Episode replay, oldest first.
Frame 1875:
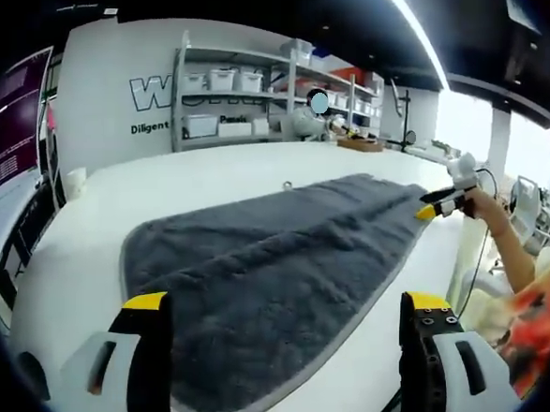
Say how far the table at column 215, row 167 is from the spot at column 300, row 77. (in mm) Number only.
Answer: 3304
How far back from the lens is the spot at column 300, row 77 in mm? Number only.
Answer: 3041
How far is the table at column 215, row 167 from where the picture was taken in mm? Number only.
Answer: 659
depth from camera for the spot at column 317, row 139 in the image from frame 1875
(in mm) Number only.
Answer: 1721
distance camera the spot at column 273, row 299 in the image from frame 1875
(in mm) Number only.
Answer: 178
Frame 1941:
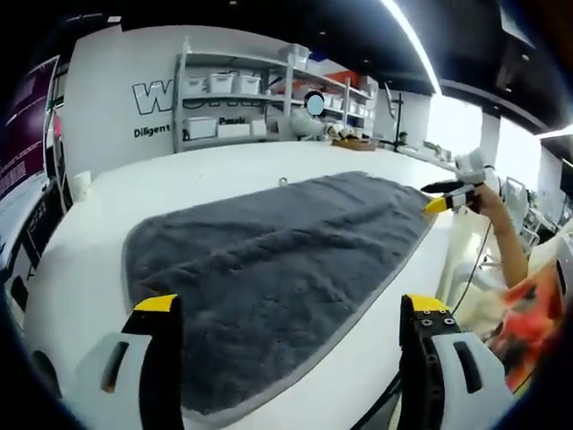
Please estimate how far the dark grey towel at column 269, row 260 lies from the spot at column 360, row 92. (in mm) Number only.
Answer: 4433
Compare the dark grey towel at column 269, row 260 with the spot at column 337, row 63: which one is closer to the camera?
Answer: dark grey towel at column 269, row 260
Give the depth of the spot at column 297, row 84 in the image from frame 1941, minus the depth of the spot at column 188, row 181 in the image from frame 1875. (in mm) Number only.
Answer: 2489
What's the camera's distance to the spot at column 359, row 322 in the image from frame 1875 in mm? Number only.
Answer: 152
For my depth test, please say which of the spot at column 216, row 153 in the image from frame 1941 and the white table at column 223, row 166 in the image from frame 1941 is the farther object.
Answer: spot at column 216, row 153 in the image from frame 1941
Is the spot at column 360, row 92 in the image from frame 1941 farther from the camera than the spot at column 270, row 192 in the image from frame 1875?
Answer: Yes
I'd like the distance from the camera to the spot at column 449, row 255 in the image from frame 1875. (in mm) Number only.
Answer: 230
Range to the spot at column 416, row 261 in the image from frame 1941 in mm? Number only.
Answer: 228
